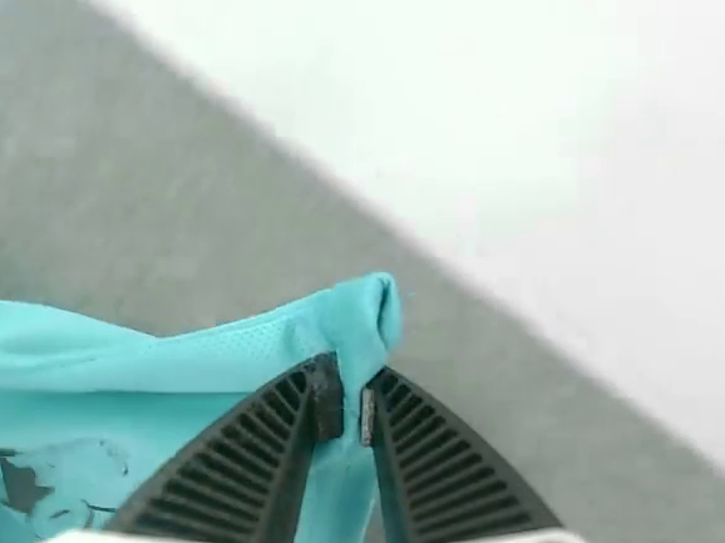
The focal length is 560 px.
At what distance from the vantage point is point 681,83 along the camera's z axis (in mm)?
466

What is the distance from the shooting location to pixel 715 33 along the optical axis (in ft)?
1.54

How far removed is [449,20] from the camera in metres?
0.48

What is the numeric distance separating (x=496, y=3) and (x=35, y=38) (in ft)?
1.18

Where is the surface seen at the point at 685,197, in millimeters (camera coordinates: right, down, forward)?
(264, -61, 453)

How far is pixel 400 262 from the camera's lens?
17.60 inches

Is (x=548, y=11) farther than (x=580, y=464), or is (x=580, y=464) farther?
(x=548, y=11)

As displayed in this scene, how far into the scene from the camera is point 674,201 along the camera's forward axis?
17.84 inches

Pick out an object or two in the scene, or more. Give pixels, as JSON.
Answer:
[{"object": "teal shirt", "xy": [163, 379]}]

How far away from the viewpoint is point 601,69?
18.52 inches

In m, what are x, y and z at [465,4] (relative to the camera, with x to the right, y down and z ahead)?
(0.089, -0.228, 0.484)

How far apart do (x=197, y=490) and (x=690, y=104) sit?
51.0cm

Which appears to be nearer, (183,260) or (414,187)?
(183,260)

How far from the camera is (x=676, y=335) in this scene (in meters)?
0.44

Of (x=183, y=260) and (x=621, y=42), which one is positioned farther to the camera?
(x=621, y=42)

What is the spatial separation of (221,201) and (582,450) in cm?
33.4

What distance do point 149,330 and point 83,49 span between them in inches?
8.69

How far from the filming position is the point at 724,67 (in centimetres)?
46.5
